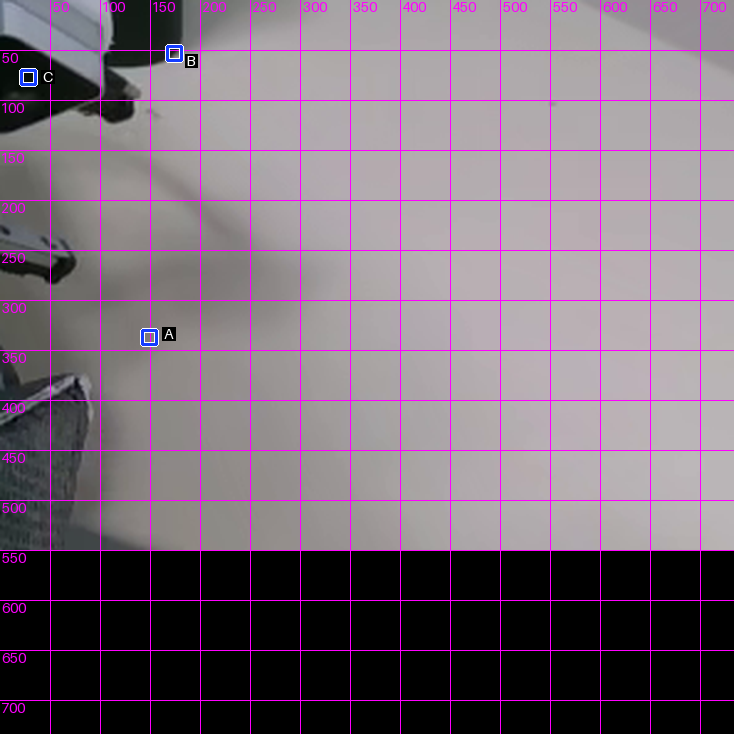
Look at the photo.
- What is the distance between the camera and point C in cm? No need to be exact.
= 24
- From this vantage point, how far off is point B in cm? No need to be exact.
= 51
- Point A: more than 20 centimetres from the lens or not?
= Yes
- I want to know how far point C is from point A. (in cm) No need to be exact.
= 10
